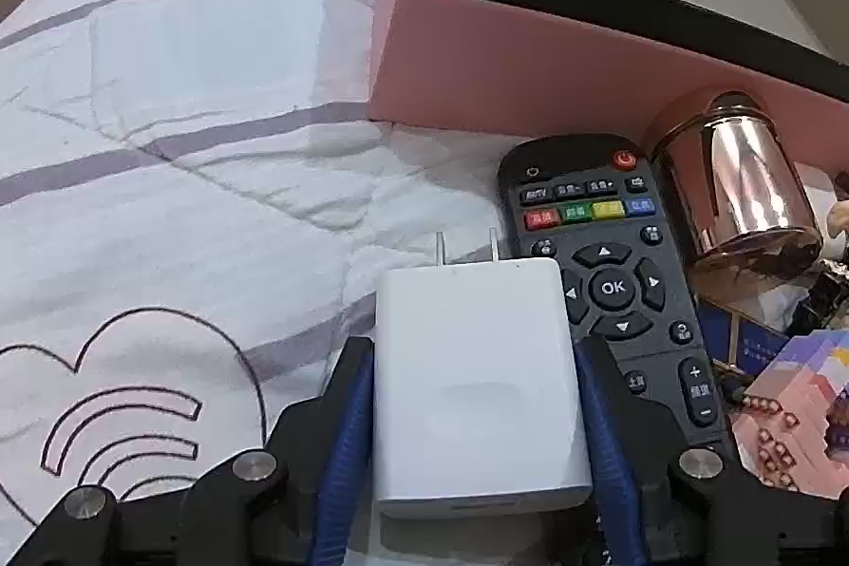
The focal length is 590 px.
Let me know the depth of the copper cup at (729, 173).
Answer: 152 millimetres
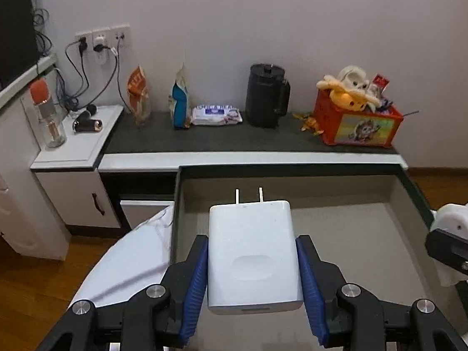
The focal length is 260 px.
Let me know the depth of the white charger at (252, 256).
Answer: 107 millimetres
